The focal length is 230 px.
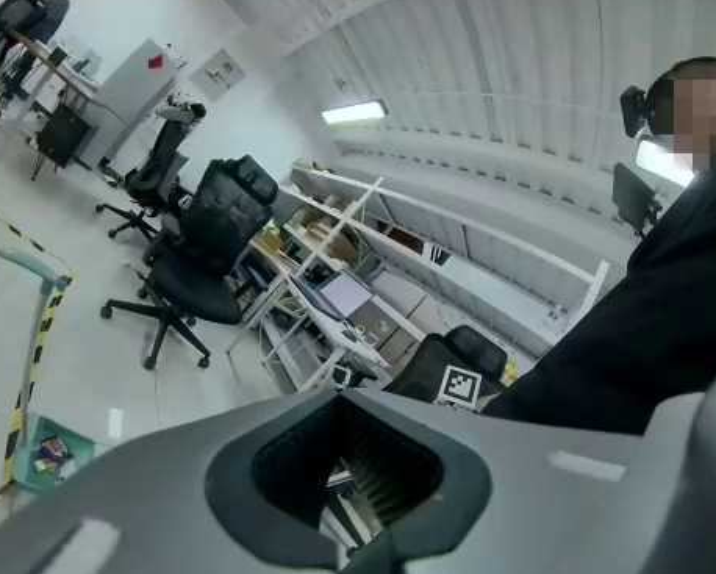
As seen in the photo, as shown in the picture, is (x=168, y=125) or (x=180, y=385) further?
(x=168, y=125)

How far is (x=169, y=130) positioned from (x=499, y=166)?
3254mm

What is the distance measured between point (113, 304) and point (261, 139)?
3.24 m

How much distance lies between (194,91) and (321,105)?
6.730 ft

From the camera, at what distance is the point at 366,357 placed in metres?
1.22

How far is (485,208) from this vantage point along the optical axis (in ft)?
7.77

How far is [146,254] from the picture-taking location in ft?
2.92

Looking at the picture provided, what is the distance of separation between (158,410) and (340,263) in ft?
5.84

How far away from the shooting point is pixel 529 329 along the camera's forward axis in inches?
49.48

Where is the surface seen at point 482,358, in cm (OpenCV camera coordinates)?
(66.9, 38.6, 118.6)

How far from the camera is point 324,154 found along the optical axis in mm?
3867

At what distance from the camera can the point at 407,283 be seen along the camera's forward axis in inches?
145.28

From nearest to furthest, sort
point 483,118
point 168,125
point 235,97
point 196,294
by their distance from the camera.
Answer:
point 196,294, point 168,125, point 483,118, point 235,97

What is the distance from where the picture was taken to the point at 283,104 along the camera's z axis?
9.758ft

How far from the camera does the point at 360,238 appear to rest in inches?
102.15

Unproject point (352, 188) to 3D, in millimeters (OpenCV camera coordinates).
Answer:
(-53, -1194, 2719)

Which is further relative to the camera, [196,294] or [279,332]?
[279,332]

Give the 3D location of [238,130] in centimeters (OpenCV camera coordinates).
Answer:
(-170.0, -228.7, 276.3)

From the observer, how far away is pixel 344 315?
142.7cm

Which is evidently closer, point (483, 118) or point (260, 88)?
point (483, 118)

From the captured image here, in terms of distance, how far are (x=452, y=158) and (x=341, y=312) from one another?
2.49m

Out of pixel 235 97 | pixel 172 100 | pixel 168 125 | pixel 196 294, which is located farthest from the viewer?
pixel 235 97

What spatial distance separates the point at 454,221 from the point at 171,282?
1.93 m
